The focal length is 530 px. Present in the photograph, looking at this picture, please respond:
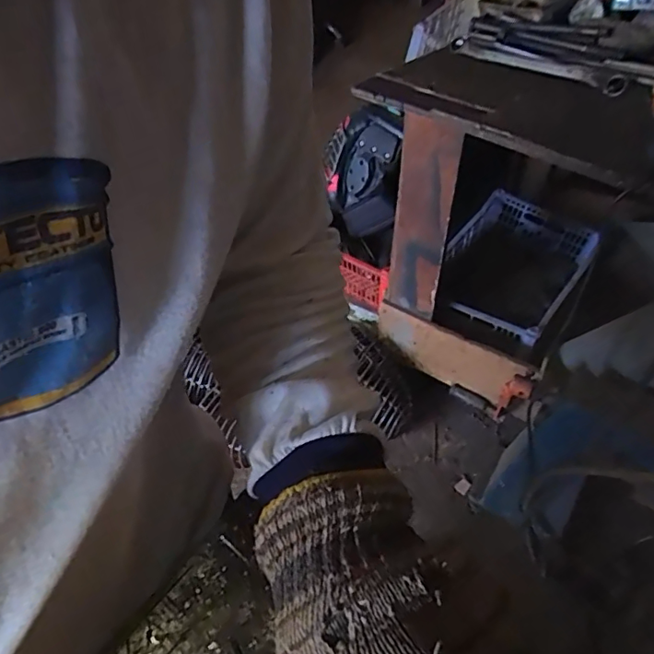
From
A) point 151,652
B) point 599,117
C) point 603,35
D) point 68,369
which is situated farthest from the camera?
point 603,35

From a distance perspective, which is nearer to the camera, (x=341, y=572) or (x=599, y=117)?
(x=341, y=572)

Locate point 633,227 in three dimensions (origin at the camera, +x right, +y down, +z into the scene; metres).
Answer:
(0.882, -0.288, 1.528)

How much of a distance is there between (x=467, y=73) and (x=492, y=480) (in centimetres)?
87.6

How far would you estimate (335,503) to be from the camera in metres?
0.25

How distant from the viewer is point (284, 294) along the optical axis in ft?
1.05

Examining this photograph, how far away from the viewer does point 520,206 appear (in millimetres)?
1447

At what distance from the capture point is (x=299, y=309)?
31.7 centimetres

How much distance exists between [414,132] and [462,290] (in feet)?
2.53

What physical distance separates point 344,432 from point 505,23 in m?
1.18

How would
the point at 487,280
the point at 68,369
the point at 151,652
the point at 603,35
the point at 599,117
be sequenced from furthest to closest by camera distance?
the point at 487,280
the point at 603,35
the point at 599,117
the point at 151,652
the point at 68,369

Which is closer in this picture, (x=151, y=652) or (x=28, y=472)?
(x=28, y=472)

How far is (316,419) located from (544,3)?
4.180 ft

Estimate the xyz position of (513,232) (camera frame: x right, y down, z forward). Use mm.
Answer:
(527, -267, 1499)

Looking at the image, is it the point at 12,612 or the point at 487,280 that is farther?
the point at 487,280

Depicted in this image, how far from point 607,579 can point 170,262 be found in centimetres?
134.3

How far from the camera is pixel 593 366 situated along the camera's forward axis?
1069mm

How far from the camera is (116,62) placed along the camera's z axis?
16.7 cm

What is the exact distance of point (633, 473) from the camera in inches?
34.43

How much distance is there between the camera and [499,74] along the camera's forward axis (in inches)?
39.60

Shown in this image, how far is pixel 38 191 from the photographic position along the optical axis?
161 millimetres

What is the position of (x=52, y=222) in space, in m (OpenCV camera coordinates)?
(-0.087, -0.033, 0.169)

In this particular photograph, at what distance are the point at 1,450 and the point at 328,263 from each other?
20.6 cm
